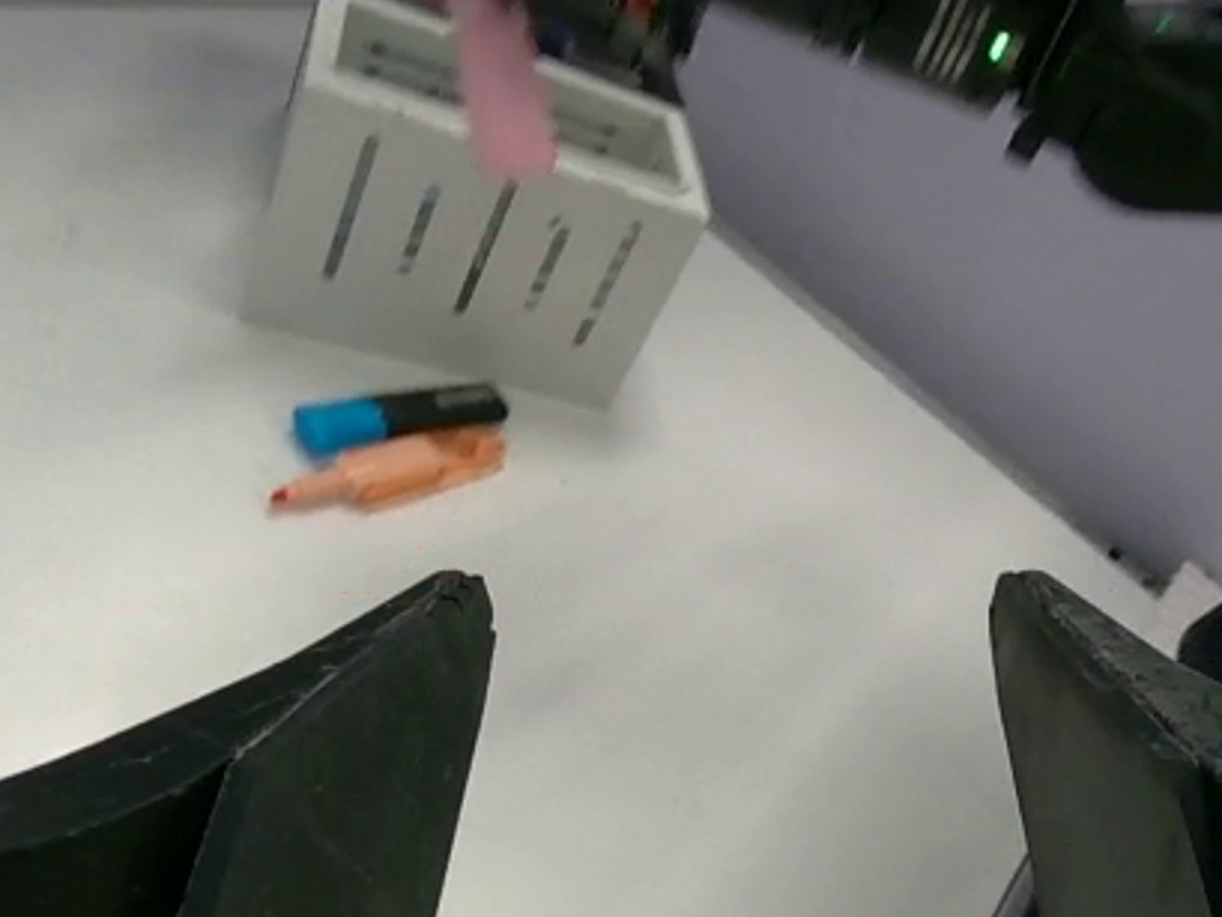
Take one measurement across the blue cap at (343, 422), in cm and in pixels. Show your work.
Actual span ≈ 3.7 cm
Edges: (296, 438), (381, 410)
Apparent span = √((381 − 296)² + (438 − 410)²) = 89 px
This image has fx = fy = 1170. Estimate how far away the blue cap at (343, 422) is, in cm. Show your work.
Depth = focal length × actual span / apparent span = 1170 × 3.7 / 89 = 48.6 cm
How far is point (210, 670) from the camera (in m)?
0.408
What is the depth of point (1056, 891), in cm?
11.7
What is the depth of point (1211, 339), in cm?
75.1
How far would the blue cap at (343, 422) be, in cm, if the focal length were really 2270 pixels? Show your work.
Depth = focal length × actual span / apparent span = 2270 × 3.7 / 89 = 94.4 cm
